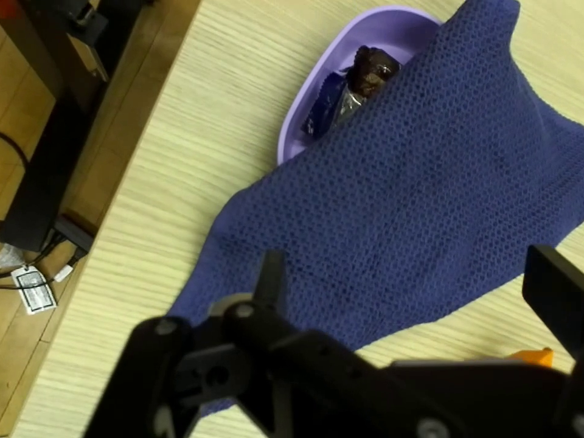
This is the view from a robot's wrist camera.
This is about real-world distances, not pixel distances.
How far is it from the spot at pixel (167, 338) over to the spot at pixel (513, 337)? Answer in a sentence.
Between the spot at pixel (167, 338) and the spot at pixel (513, 337), the distance is 338 mm.
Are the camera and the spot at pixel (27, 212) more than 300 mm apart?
Yep.
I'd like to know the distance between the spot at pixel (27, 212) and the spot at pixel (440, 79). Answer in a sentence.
Measured in 3D, the distance from the spot at pixel (27, 212) to the spot at pixel (440, 79) is 806 mm.
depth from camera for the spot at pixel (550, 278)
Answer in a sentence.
The z-distance from the camera to the spot at pixel (550, 278) is 138 mm.
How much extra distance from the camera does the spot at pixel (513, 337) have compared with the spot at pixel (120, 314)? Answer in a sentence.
Relative to the spot at pixel (120, 314), the spot at pixel (513, 337) is further back by 91 mm.
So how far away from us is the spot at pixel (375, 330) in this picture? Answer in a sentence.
In camera coordinates, the spot at pixel (375, 330) has a depth of 274 mm.
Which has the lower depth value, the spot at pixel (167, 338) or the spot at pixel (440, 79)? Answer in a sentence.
From the camera's viewpoint, the closer of the spot at pixel (167, 338) and the spot at pixel (440, 79) is the spot at pixel (167, 338).
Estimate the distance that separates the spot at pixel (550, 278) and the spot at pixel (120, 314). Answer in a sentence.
The spot at pixel (120, 314) lies at a distance from the spot at pixel (550, 278) of about 228 mm.
